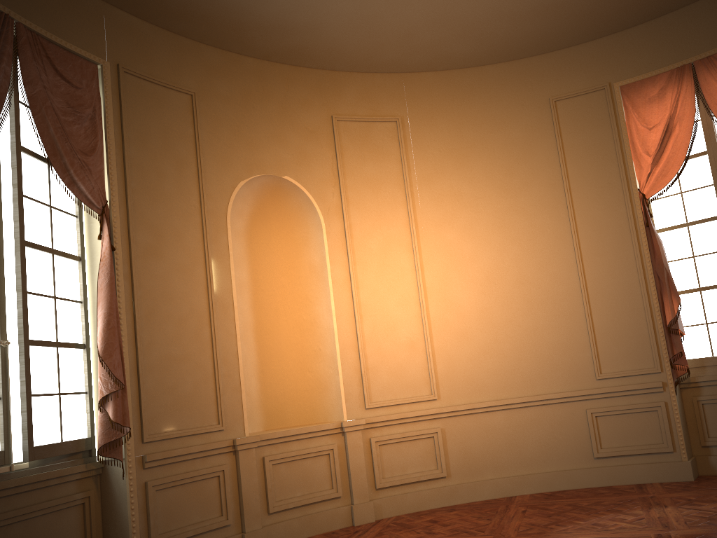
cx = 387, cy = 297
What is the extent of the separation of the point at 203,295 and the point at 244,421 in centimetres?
106

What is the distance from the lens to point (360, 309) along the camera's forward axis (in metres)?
5.78

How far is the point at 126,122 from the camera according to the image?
4.64 metres

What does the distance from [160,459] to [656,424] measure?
4239 mm

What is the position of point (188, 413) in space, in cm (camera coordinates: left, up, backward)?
(149, -87, -464)

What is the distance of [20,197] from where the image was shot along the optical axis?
152 inches

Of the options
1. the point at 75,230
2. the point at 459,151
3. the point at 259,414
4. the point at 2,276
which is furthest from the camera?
the point at 459,151

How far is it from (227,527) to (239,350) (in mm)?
1359

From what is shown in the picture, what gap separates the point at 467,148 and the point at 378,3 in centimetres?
170

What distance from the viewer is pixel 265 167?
5564 mm

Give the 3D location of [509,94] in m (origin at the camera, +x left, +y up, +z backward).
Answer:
(-1.24, 2.07, -6.31)

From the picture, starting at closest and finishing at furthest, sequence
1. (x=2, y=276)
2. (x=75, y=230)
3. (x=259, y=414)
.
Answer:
(x=2, y=276)
(x=75, y=230)
(x=259, y=414)

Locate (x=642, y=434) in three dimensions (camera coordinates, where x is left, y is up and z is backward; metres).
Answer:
(-2.33, -1.25, -5.68)

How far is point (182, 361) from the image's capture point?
15.4ft

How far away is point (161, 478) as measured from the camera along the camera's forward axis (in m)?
4.38

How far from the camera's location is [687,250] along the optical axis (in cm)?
583

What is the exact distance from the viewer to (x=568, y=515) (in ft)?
15.7

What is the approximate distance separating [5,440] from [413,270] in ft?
11.9

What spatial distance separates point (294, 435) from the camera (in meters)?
5.23

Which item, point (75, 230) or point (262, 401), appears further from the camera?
point (262, 401)

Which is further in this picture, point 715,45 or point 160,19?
point 715,45

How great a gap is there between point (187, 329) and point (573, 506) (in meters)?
3.40
